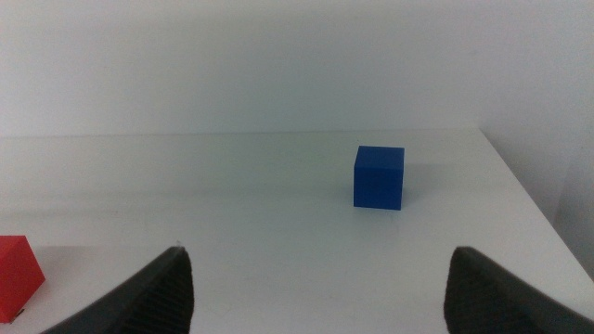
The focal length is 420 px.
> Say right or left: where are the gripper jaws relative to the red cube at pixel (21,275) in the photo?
right
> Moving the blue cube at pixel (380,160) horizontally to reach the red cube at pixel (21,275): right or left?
left
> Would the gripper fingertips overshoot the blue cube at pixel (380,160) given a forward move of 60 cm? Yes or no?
yes
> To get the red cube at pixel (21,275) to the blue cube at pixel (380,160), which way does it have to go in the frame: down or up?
up
